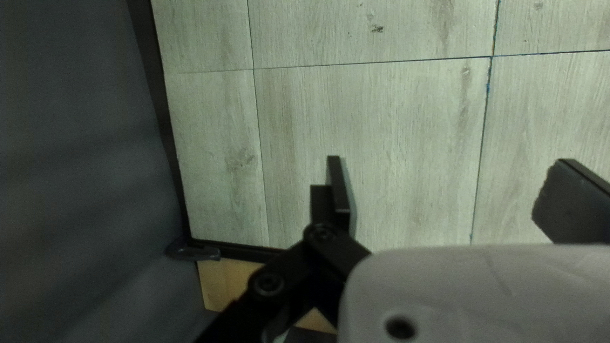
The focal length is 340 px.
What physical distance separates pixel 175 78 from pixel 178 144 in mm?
109

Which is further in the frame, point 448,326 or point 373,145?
point 373,145

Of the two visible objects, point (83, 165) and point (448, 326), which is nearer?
point (448, 326)

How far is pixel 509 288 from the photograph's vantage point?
7.1 cm

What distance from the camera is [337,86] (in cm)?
46.6

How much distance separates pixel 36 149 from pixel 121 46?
0.229 meters

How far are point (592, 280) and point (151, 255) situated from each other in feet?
1.990

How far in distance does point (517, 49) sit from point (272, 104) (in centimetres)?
31.4

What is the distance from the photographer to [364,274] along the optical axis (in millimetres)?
77

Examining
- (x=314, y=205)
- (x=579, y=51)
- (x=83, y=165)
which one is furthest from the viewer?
(x=83, y=165)

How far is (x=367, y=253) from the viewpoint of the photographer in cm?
9.9

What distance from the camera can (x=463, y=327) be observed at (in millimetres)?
65

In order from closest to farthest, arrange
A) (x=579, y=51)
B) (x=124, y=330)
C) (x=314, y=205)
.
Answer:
(x=314, y=205)
(x=579, y=51)
(x=124, y=330)

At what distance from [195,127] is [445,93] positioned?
1.236 feet

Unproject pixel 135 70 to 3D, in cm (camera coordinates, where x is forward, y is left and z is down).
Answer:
(58.7, 28.6, -17.3)

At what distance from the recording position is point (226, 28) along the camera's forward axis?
0.490m

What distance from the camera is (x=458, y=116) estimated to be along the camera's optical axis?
1.414 feet

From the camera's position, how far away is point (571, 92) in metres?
0.387

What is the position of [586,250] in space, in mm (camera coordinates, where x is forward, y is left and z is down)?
(81, -67, 19)

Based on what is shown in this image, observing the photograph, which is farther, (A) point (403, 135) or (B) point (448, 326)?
(A) point (403, 135)

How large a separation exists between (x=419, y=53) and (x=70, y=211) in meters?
0.498

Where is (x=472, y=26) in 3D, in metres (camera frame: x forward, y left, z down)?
(0.397, -0.197, -0.168)

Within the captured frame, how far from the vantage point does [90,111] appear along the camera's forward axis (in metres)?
0.501
